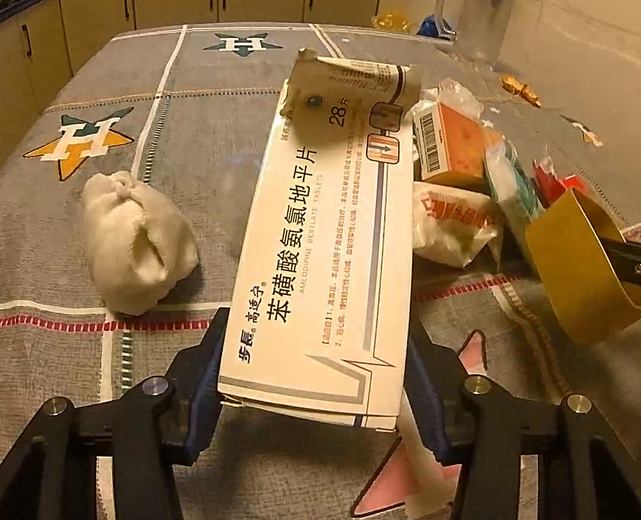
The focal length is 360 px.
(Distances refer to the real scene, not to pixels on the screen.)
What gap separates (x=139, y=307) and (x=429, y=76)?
0.431 meters

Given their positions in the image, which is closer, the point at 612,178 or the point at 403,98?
the point at 403,98

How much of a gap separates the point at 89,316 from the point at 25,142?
0.211 metres

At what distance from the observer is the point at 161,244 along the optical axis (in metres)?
0.135

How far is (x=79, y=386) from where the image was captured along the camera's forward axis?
0.126 meters

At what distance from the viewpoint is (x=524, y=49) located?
2.002 ft

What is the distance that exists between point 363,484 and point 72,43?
5.879ft

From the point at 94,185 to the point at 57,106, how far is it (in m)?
0.241

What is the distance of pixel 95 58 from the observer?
35.7cm

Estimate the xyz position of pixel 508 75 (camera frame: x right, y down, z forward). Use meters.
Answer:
(0.297, -0.279, 0.448)

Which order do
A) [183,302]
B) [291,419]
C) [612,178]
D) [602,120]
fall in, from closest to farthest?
[291,419], [183,302], [612,178], [602,120]

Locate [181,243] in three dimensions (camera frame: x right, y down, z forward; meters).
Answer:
(-0.063, -0.007, 0.153)

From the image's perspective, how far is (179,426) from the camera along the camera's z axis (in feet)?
0.226

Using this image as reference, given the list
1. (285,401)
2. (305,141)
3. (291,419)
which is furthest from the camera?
(291,419)

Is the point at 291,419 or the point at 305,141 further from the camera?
the point at 291,419

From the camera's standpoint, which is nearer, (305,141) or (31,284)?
(305,141)

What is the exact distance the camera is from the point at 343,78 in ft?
0.347

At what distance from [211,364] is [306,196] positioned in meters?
0.057

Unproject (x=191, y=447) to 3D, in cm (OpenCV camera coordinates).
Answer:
(-2.7, 4.1, 6.6)

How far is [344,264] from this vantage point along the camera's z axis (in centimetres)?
10.5

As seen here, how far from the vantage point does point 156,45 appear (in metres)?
0.394

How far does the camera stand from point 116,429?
0.061m

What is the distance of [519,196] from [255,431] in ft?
0.558
